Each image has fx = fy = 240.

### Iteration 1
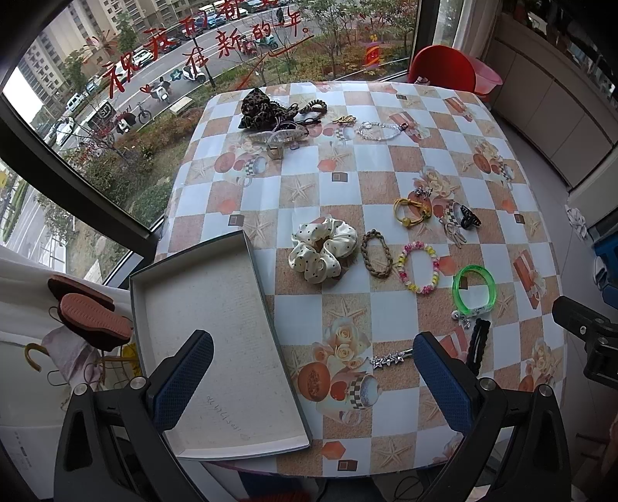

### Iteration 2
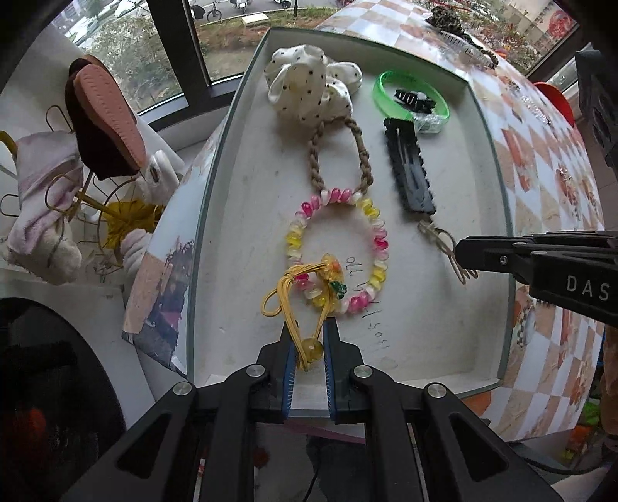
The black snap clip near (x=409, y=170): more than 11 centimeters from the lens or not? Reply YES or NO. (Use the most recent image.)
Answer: YES
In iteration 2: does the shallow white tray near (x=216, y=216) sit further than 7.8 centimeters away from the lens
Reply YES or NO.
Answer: YES
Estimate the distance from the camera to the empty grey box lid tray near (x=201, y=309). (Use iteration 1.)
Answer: 30.8 centimeters
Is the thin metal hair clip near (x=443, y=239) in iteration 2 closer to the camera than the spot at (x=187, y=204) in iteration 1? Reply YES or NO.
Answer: YES
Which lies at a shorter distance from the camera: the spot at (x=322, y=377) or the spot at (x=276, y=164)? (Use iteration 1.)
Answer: the spot at (x=322, y=377)
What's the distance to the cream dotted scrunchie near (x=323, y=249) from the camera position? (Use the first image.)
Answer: 30.4 centimeters
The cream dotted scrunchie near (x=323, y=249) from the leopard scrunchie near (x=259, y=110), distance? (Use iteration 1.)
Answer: 31.7 centimeters
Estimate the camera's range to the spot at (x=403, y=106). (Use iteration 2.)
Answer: 16.9 centimeters
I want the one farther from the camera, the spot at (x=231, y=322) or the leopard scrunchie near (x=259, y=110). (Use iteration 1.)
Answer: the leopard scrunchie near (x=259, y=110)
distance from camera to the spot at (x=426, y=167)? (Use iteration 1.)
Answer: 36.0 centimeters
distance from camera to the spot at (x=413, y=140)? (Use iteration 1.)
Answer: 38.2 centimeters
